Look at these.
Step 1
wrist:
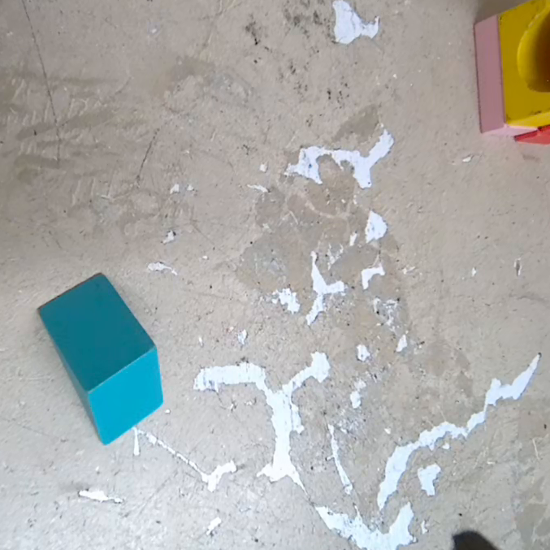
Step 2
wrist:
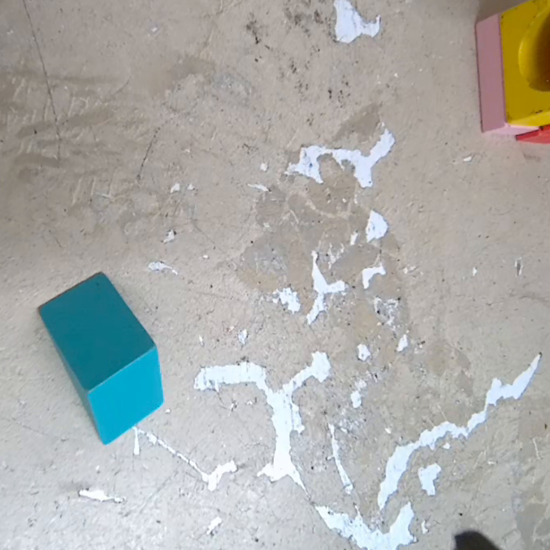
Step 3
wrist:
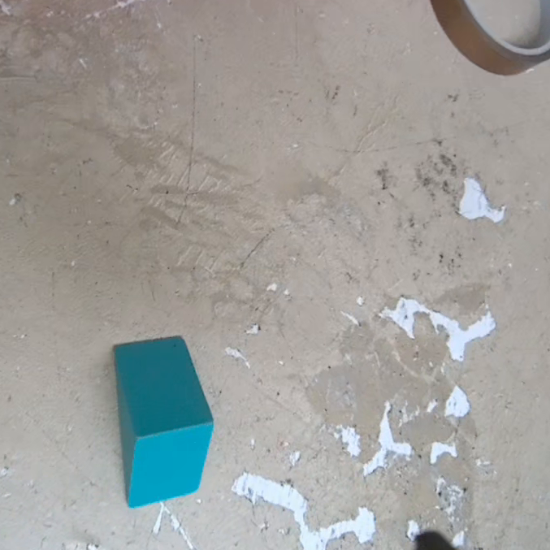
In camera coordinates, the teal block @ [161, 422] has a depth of 0.194 m.
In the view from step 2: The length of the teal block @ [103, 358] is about 0.056 m.
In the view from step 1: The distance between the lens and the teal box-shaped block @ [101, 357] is 0.198 m.
